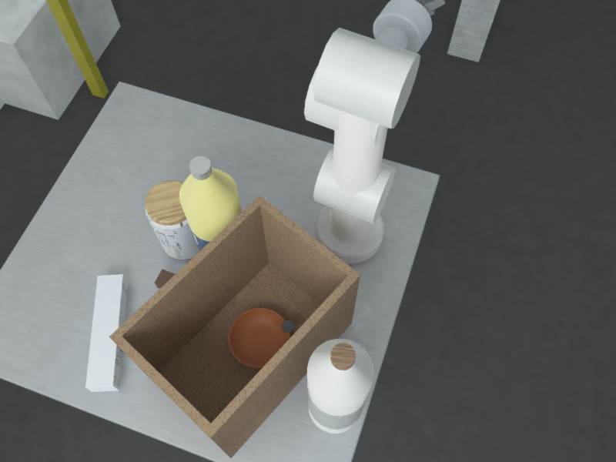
I'd like the distance from the camera to the point at [120, 297]. In m, please. -> It's 1.07 m away.
What distance separates the bowl near [256, 336] from the camera, in m? -> About 1.07 m.
When you look at this picture and think about how far things are from the camera, which would you say is nearer, the bottle near [338, 384] or the jar near [170, 220]? -> Going with the bottle.
I want the one farther from the camera, the box near [102, 327] or the point at [366, 429]. -> The more distant is the point at [366, 429].
Distance, the jar near [170, 220] to the bottle near [338, 384], in m? -> Roughly 0.41 m.
